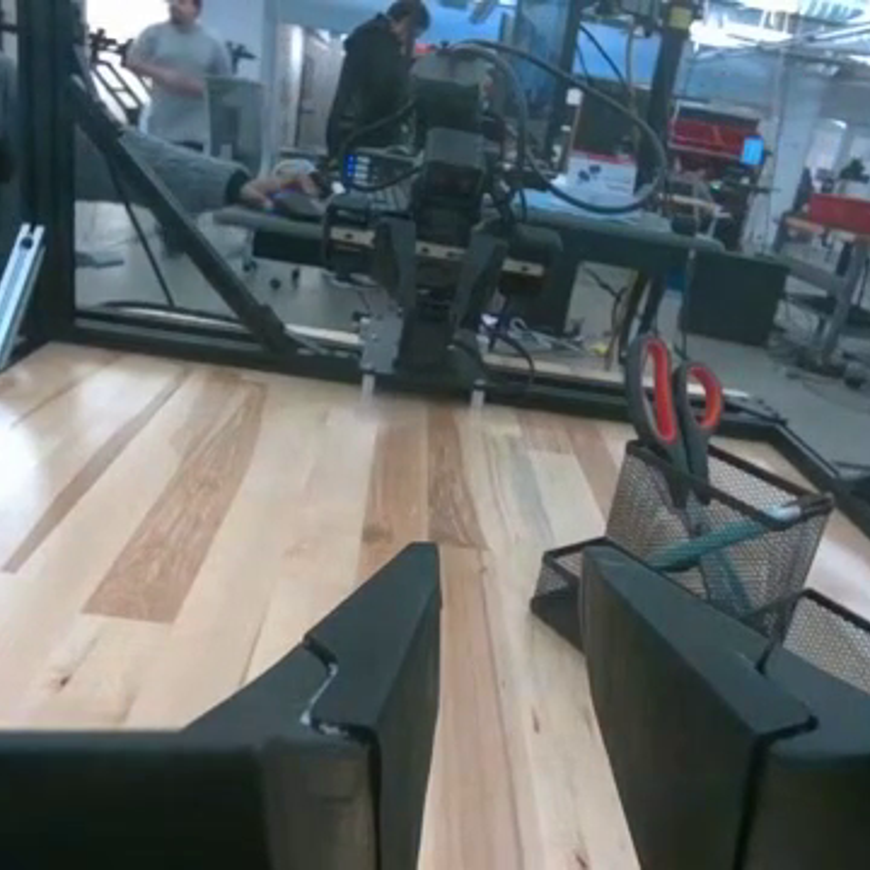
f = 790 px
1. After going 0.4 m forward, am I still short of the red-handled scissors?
no
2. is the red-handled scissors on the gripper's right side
yes
